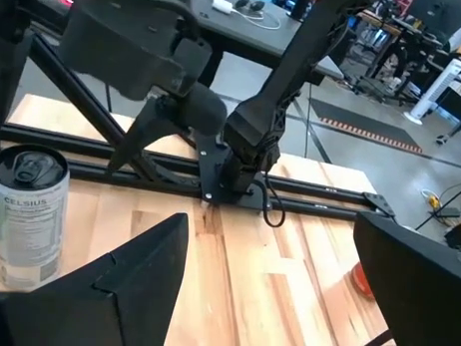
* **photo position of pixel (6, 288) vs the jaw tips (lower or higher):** lower
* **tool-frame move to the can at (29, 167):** left: 0.188 metres / down: 0.036 metres / forward: 0.152 metres
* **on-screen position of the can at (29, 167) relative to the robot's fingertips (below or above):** above
